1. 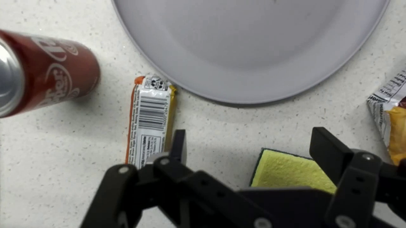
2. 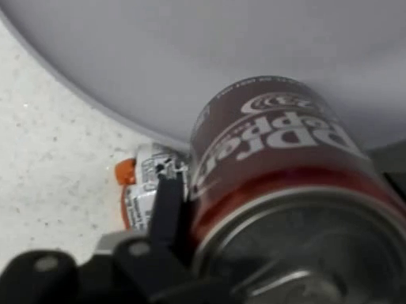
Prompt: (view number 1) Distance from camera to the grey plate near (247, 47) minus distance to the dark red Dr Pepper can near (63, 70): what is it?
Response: About 58 mm further away.

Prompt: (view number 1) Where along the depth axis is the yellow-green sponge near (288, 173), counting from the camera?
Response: Approximately 255 mm.

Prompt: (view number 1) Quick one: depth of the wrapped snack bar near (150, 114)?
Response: It's about 224 mm away.

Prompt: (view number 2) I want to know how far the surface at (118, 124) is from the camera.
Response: It's about 248 mm away.

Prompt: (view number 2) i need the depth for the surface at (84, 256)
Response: Close to 269 mm.

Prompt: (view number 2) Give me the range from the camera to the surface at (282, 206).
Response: Close to 130 mm.

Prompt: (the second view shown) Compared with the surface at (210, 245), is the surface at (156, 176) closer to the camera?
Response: No.

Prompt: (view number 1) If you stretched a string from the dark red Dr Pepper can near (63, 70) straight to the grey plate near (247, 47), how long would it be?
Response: ~164 mm

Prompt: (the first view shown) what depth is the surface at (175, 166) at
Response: 109 mm.

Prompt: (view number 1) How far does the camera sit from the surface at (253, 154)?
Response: 260 mm from the camera.

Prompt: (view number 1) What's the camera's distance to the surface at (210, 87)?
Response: Roughly 234 mm.

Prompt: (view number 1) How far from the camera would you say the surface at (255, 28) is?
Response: The depth is 229 mm.

